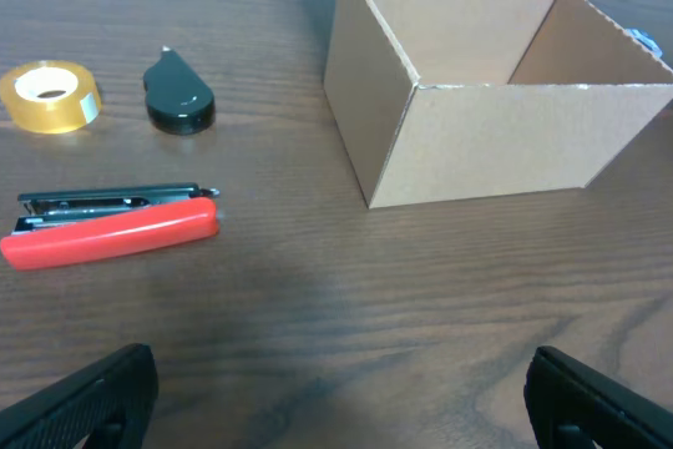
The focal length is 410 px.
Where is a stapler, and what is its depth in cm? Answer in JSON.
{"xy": [81, 226], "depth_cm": 20.6}
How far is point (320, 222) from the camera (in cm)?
26.1
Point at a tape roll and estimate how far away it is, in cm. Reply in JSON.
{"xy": [49, 94], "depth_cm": 26.8}
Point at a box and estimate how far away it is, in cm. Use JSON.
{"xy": [494, 94], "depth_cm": 21.3}
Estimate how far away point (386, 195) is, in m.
0.27
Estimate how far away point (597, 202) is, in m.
0.32
